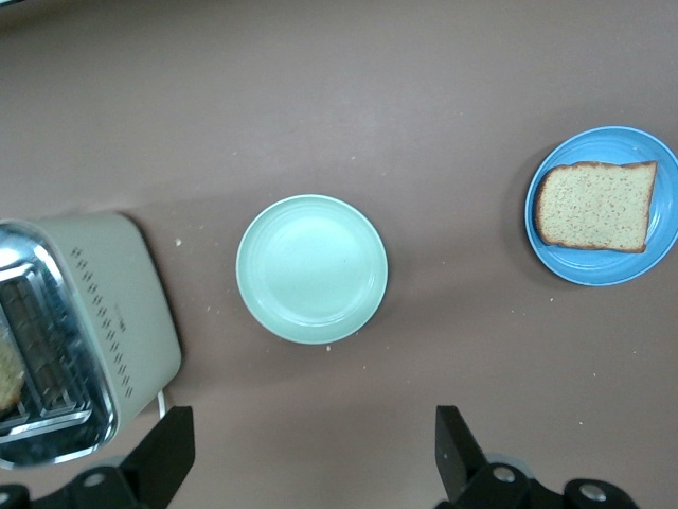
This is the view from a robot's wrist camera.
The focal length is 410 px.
which is tinier in reality, the slice or the pale green plate seen at 311,265?
The slice.
To get to the blue plate seen at 618,145, does the pale green plate seen at 311,265 need to travel up or down in the frame?
Up.
To get to the pale green plate seen at 311,265, must the blue plate seen at 618,145 move right or left in the picture?
Left.
